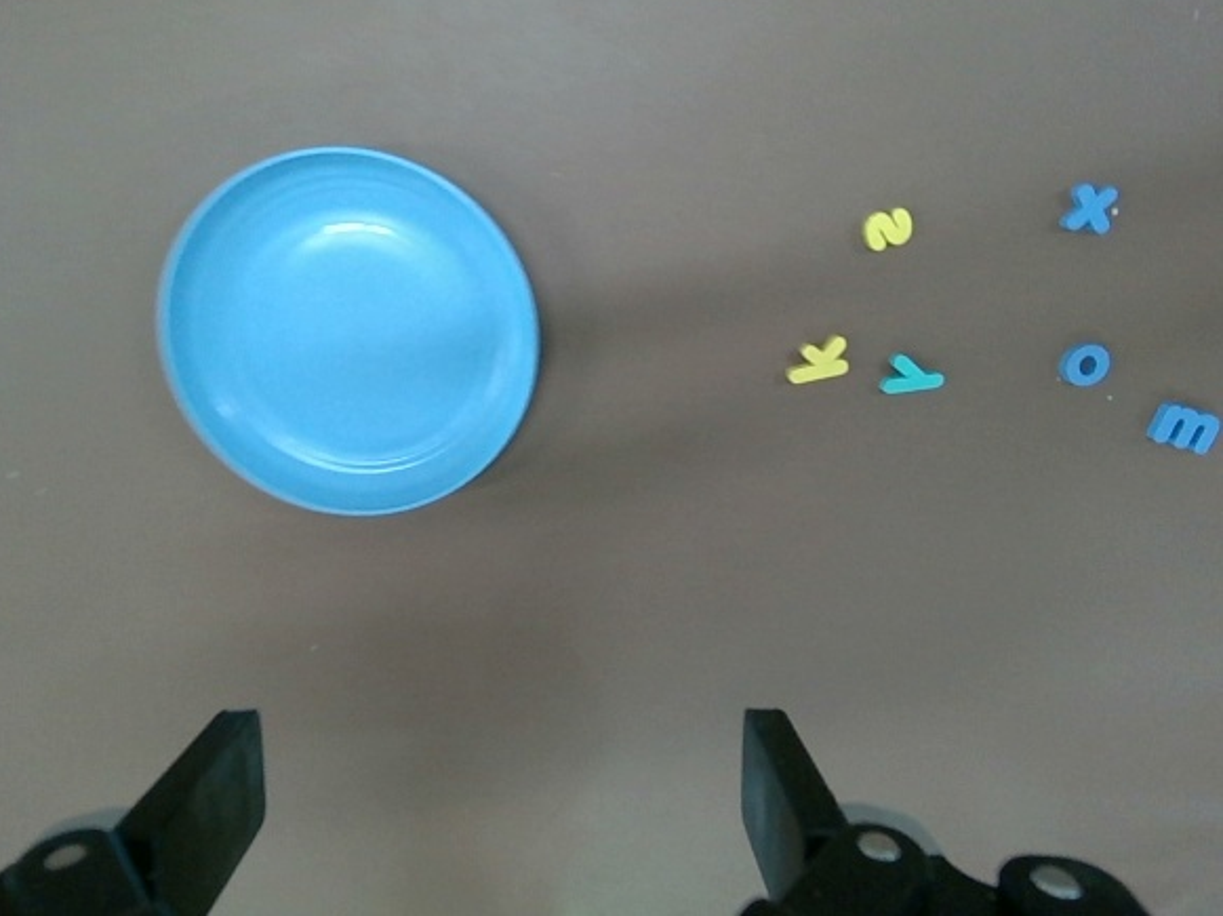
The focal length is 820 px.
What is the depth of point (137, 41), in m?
0.41
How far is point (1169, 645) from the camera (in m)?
0.53
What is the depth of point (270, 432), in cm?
45.7
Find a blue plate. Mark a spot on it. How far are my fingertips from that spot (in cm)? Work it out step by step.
Where the fingertips would meet: at (504, 728), depth ≈ 16.4 cm
Blue plate: at (350, 335), depth ≈ 44.6 cm
Ahead = object depth - fingertip depth = 44.6 - 16.4 = 28.2 cm
Right of the fingertips ≈ -10.2 cm
Down from the fingertips ≈ -10.8 cm
Total distance = √(ahead² + right² + down²) = √(28.2² + (-10.2)² + (-10.8)²) = 31.9 cm
